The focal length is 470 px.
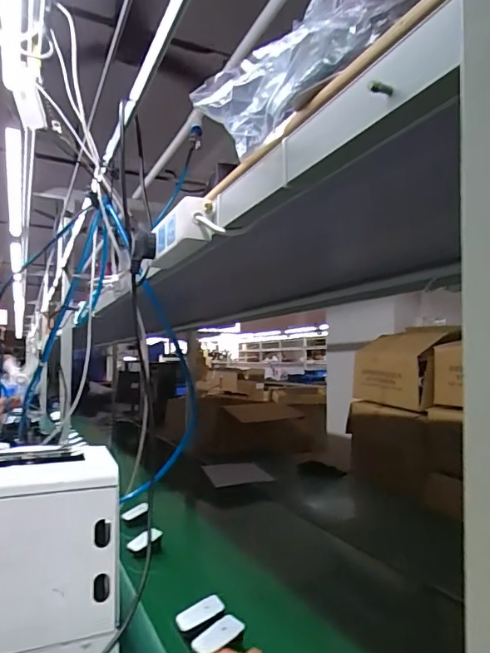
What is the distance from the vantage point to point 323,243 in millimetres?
787

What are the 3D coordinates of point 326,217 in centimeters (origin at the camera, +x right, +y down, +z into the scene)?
(11.4, -15.2, 65.0)

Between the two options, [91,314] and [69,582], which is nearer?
[69,582]

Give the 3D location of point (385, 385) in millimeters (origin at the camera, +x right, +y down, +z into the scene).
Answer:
(614, 259, 2014)

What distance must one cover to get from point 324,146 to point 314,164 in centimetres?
2.0

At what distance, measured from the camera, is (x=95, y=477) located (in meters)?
0.572

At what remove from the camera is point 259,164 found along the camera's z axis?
44.2 cm

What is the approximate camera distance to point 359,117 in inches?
12.02

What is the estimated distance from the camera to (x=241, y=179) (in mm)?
481

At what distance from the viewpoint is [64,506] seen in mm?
554

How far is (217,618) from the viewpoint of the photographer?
26.75 inches

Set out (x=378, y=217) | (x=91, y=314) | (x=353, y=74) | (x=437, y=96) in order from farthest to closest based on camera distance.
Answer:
(x=91, y=314), (x=378, y=217), (x=353, y=74), (x=437, y=96)

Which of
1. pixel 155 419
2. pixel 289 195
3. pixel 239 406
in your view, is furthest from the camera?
pixel 155 419

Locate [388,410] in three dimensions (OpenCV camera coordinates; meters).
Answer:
(0.633, 0.372, 2.034)

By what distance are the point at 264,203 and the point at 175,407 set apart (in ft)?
6.882

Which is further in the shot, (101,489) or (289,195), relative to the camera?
(101,489)

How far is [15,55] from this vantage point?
99.9 cm

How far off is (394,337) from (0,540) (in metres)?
1.849

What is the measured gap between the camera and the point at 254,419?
199.0 cm

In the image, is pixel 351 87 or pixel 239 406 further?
pixel 239 406

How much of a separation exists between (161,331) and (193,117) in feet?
4.269

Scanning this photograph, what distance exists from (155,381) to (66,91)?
1941 millimetres

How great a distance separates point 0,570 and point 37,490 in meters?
0.093
